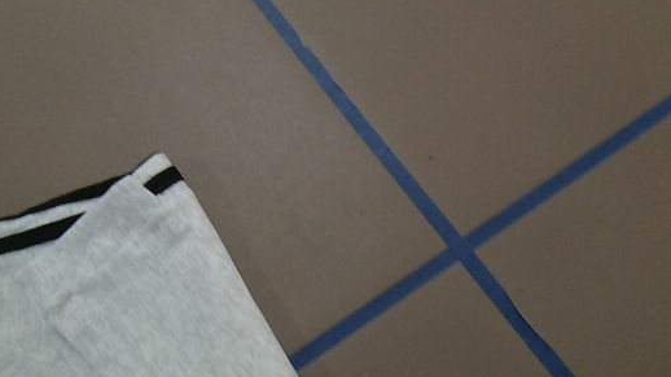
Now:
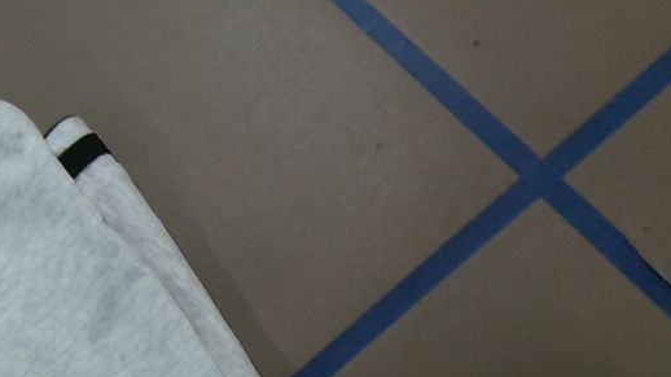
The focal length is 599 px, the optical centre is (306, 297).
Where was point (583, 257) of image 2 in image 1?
[480, 300]
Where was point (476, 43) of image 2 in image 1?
[430, 158]
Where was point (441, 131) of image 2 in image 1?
[402, 210]
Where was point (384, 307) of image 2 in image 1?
[354, 316]
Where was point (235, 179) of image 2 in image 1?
[263, 219]
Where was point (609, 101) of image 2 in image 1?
[506, 208]
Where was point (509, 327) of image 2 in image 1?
[431, 338]
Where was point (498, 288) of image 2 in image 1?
[427, 313]
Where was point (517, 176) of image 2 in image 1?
[446, 246]
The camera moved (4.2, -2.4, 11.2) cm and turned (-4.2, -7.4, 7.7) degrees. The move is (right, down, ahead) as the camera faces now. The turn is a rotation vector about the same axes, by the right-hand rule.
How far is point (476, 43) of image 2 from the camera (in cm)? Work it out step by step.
Same point in image 1: (430, 158)
Lens distortion: small
Corrected for the turn = (430, 158) rotated by (4.2, 7.4, -7.7) degrees = (493, 83)
Shift in y = 83 - 43 = 40 px
Pixels from centre = 83 - 297 = -214 px
Depth = (focal length · move down - pixels from centre · move ahead) / shift = (599 · (-2.4) - (-214) · 11.2) / 40 = (-1437.6 - (-2396.8)) / 40 = 959.2 / 40 = 24.0 cm
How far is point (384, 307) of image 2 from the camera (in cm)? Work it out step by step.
Same point in image 1: (354, 316)
Lens distortion: small
Corrected for the turn = (354, 316) rotated by (4.2, 7.4, -7.7) degrees = (432, 260)
Shift in x = 432 - 384 = 48 px
Pixels from centre = 432 - 306 = 126 px
Depth = (focal length · move right - pixels from centre · move ahead) / shift = (599 · 4.2 - 126 · 11.2) / 48 = (2515.8 - 1411.2) / 48 = 1104.6 / 48 = 23.0 cm
